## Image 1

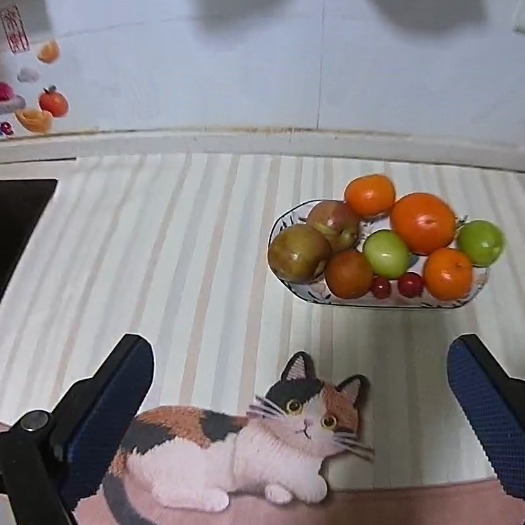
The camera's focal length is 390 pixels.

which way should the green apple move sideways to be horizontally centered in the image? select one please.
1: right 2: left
2
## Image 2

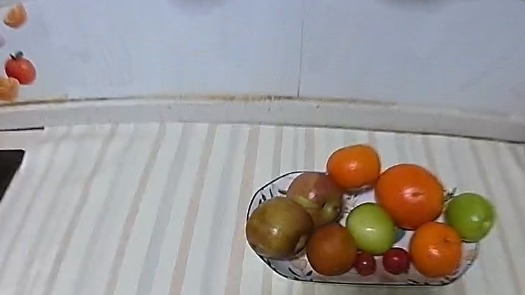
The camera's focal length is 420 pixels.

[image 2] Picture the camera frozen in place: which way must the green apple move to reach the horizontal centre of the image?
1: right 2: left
2
